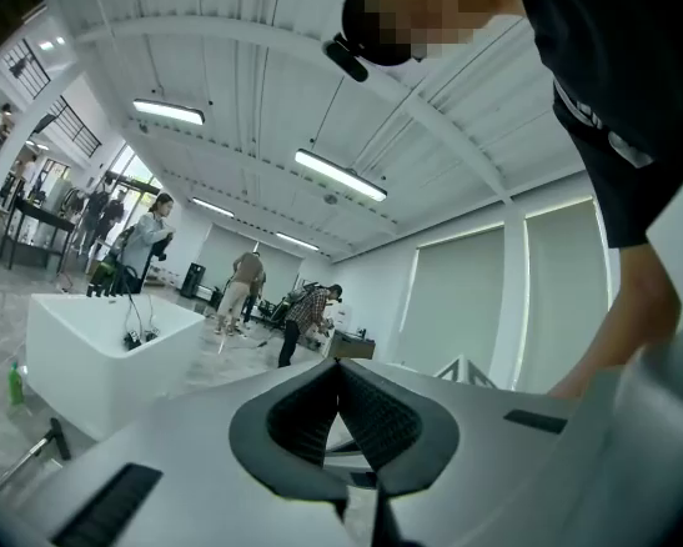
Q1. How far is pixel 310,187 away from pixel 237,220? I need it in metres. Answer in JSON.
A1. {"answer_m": 2.80}

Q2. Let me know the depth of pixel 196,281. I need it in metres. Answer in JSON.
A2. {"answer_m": 4.69}

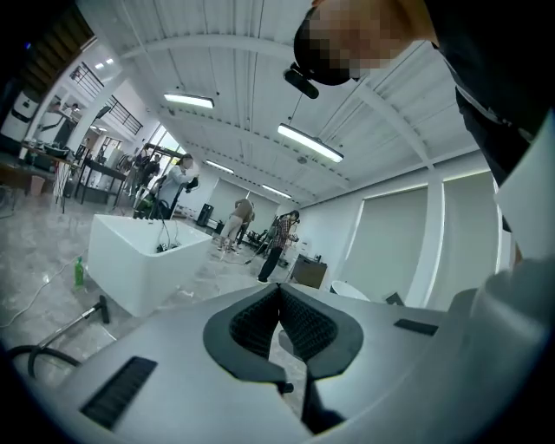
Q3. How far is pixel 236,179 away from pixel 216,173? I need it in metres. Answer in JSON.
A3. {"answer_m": 1.00}

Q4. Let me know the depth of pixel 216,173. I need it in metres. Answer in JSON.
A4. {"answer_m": 5.17}

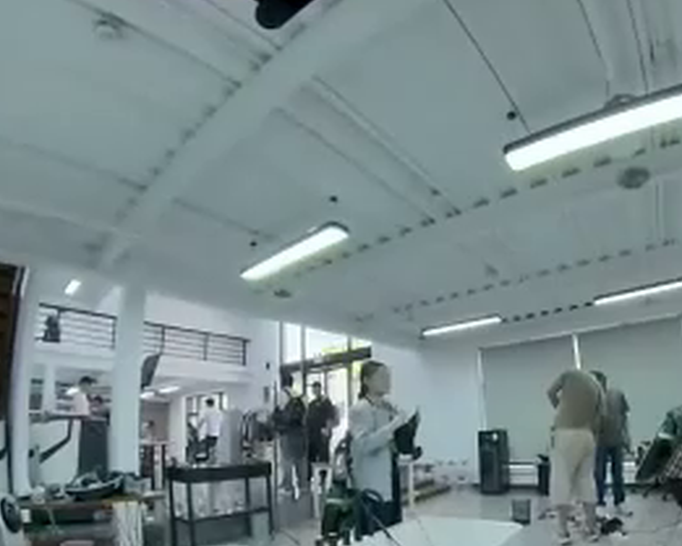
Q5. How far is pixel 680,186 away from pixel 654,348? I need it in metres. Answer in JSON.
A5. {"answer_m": 2.74}

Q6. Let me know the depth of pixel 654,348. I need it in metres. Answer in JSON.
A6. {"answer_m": 4.30}

